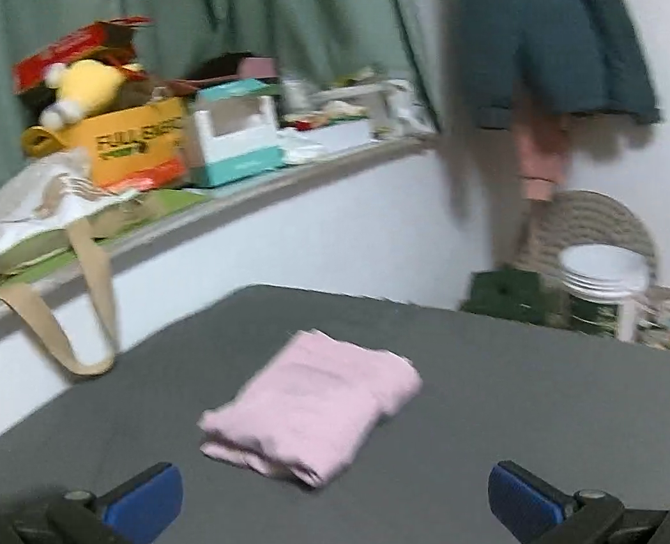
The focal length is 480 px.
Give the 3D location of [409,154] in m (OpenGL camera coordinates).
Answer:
(0.190, 0.311, -1.215)

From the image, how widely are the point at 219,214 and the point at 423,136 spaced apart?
2.067 feet

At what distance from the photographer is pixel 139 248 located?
0.67m

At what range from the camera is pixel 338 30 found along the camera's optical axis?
1207mm

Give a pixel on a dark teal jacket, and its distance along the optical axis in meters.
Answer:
(545, 20), 0.942 meters

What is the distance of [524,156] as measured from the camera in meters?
1.21

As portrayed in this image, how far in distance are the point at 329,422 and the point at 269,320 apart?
0.30 metres

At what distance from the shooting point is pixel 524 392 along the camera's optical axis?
403 millimetres

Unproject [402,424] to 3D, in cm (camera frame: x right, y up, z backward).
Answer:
(5.9, -13.1, -39.7)

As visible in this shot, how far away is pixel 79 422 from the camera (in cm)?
48.5

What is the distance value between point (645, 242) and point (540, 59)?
769 mm

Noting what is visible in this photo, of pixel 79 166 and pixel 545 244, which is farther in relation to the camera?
pixel 545 244

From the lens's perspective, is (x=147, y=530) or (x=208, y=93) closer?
(x=147, y=530)

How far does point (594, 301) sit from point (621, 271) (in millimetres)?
143

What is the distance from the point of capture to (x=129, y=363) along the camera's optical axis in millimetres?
606

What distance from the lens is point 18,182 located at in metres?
0.76

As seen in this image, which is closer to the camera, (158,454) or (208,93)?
(158,454)

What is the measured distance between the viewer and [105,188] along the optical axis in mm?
927
